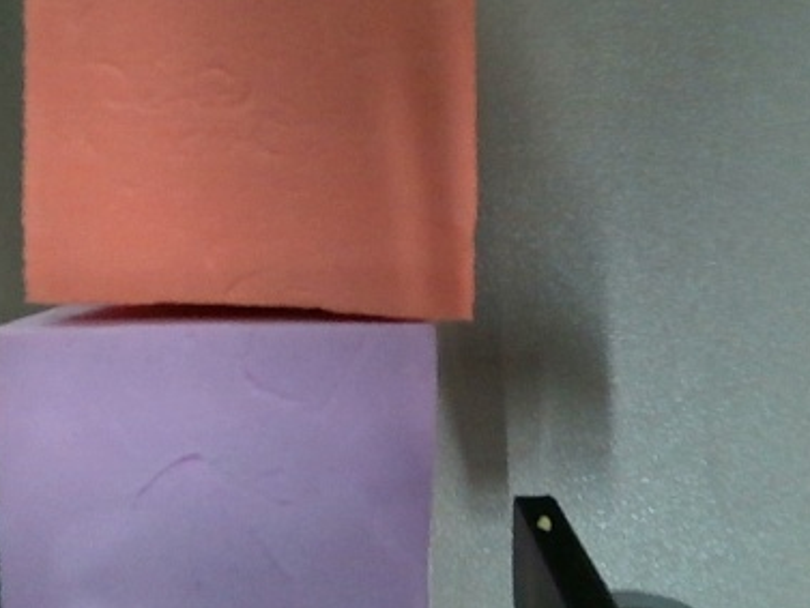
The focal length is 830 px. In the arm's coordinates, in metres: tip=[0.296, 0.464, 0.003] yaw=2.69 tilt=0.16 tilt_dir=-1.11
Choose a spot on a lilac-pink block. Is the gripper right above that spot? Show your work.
Lilac-pink block: pixel (215, 525)
Spot straight below the gripper: (270, 510)
Gap right in the picture ≈ 0.003 m
Gap up in the picture ≈ 0.017 m
Picture right, in the arm's axes = (cos(yaw), sin(yaw)) = (cos(2.69), sin(2.69)) = (-0.900, 0.436)
Picture up, in the arm's axes = (-sin(yaw), cos(yaw)) = (-0.436, -0.900)
Move = gap right × picture right + gap up × picture up = 0.003 × (-0.900, 0.436) + 0.017 × (-0.436, -0.900) = (-0.010, -0.014) m
Goal = tip + move = (0.296, 0.464) + (-0.010, -0.014) = (0.286, 0.450) m
Distance to move = √((-0.010)² + (-0.014)²) = 0.017 m
Lined up (within 0.02 m)? 0.017 < 0.02, so yes
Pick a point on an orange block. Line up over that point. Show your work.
Orange block: pixel (248, 97)
Spot straight below the gripper: (270, 510)
Gap right in the picture ≈ 0.007 m (measured parallel to the ground, though from here the point appears left of the landing spot)
Gap up in the picture ≈ 0.076 m
Picture right, in the arm's axes = (cos(yaw), sin(yaw)) = (cos(2.69), sin(2.69)) = (-0.900, 0.436)
Picture up, in the arm's axes = (-sin(yaw), cos(yaw)) = (-0.436, -0.900)
Move = gap right × picture right + gap up × picture up = 0.007 × (-0.900, 0.436) + 0.076 × (-0.436, -0.900) = (-0.039, -0.065) m
Goal = tip + move = (0.296, 0.464) + (-0.039, -0.065) = (0.257, 0.399) m
Distance to move = √((-0.039)² + (-0.065)²) = 0.076 m
Lined up to begin with (within 0.02 m)? 0.076 ≥ 0.02, so no
